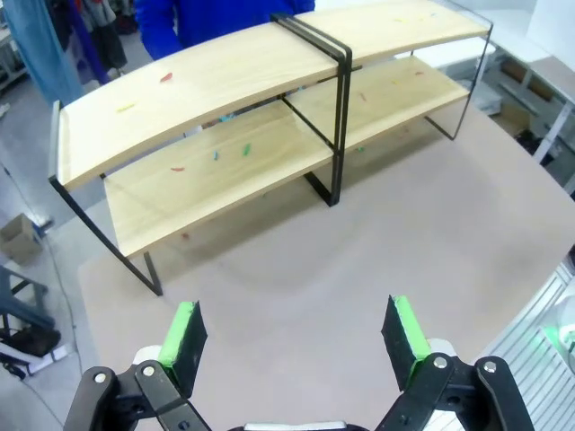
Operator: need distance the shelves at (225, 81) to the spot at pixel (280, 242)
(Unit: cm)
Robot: 34.7
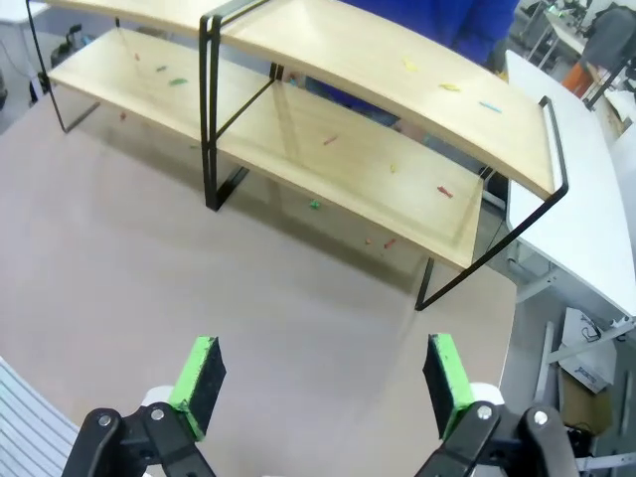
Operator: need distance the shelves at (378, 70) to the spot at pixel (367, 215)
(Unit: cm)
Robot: 19.4
